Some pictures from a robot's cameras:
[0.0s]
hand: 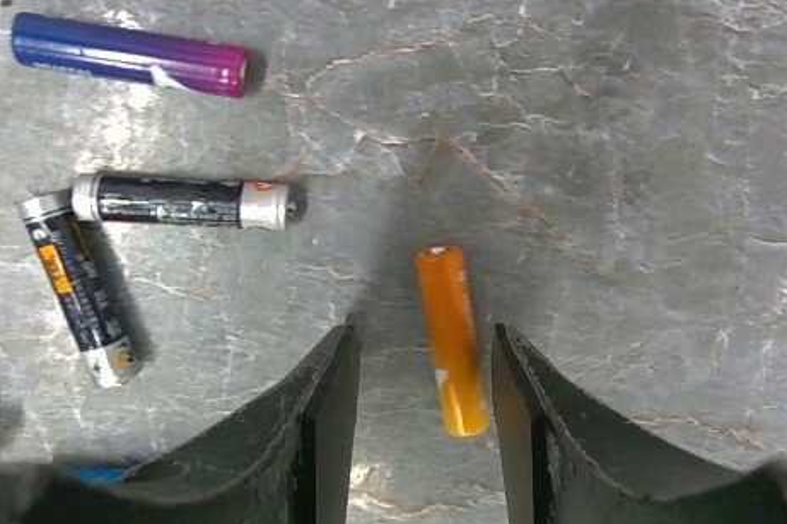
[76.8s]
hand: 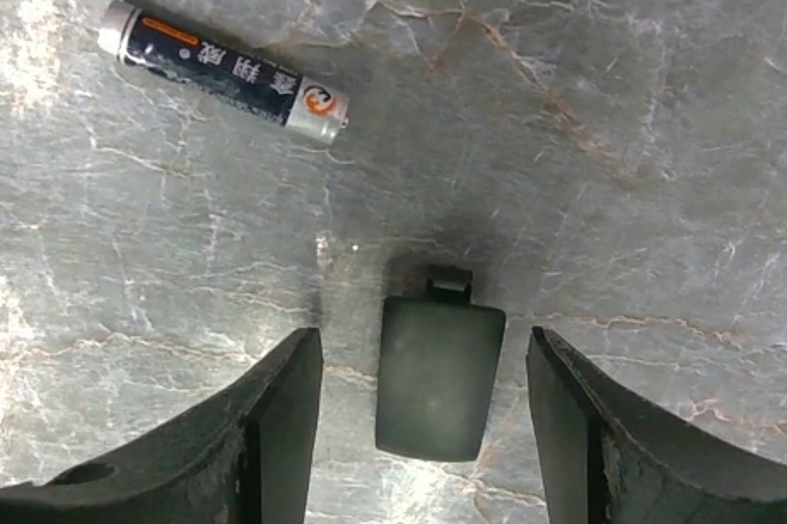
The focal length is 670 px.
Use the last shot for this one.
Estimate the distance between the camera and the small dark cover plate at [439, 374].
156 mm.
